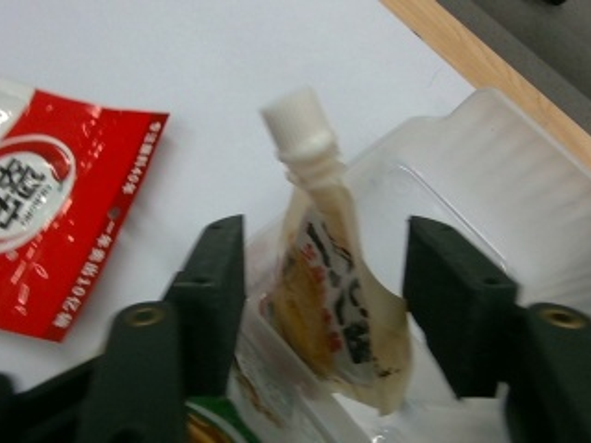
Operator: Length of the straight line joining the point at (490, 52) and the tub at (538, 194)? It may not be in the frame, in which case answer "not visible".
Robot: Approximately 23.7cm.
